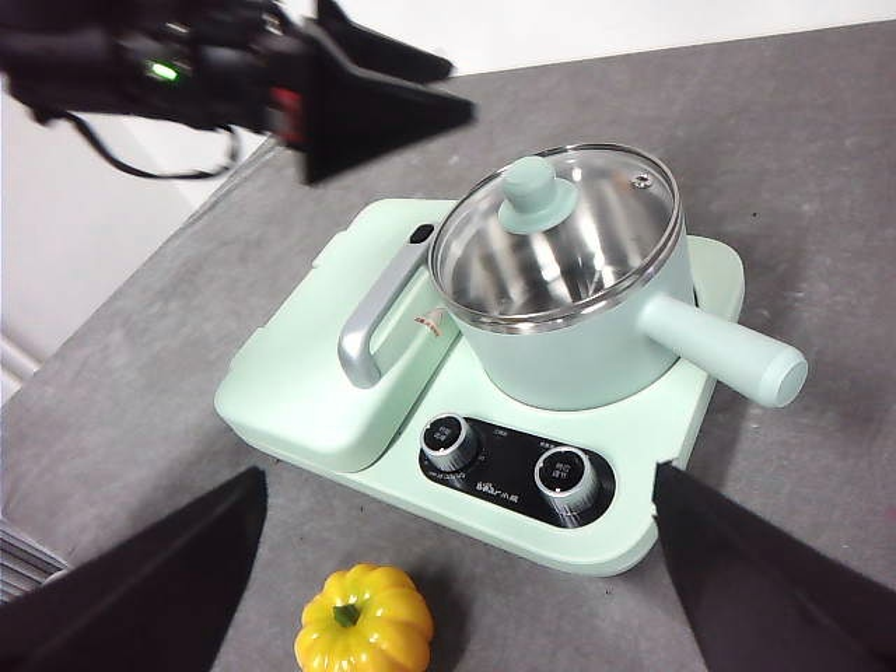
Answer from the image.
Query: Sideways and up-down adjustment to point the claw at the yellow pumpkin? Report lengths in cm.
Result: 5.3 cm left, then 21.6 cm down.
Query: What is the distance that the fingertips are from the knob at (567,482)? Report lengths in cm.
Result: 23.9 cm.
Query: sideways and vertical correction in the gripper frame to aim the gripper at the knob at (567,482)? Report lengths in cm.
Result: 5.9 cm right, then 13.0 cm down.
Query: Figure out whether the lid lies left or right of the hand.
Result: Right.
